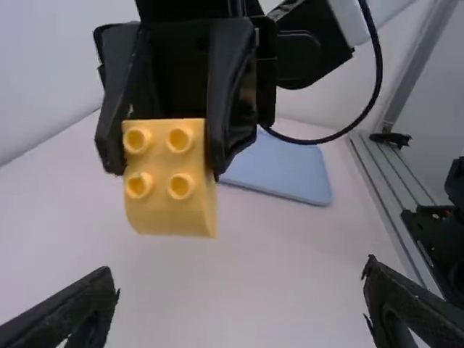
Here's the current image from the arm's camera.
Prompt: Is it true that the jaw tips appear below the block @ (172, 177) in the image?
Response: Yes.

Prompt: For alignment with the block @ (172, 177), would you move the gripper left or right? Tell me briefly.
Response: The block @ (172, 177)? left.

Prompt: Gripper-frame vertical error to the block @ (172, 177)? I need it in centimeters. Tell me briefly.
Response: Roughly 3.0 cm up.

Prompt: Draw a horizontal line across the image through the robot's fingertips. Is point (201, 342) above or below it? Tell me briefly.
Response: In the image, point (201, 342) is below the robot's fingertips.

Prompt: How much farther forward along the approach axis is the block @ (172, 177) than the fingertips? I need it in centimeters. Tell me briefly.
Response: Approximately 1.7 cm.

